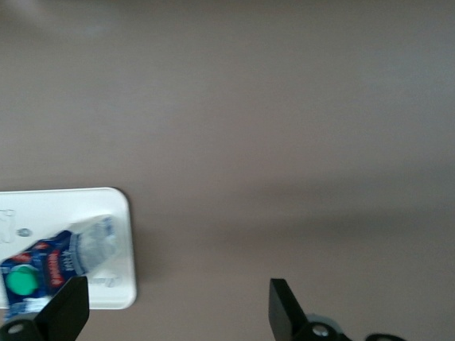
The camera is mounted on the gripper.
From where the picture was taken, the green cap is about 348 millimeters away.
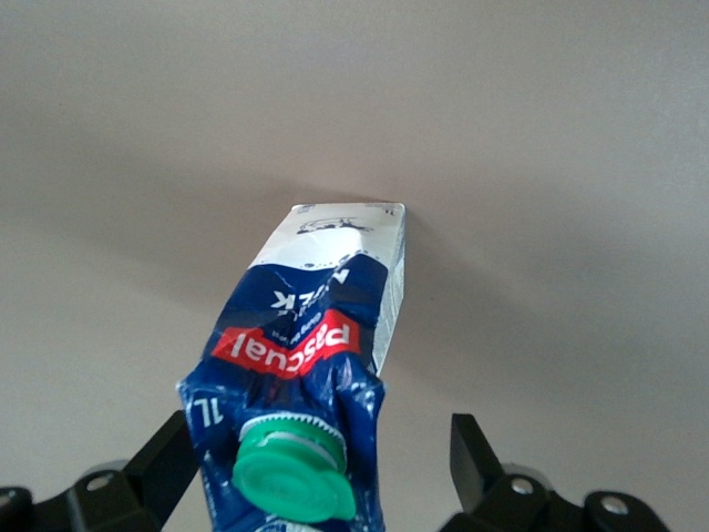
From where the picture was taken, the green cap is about 109 millimeters away.
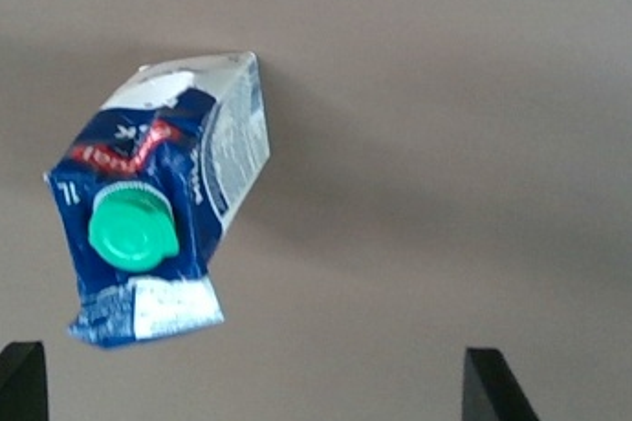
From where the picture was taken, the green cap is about 265 millimeters away.
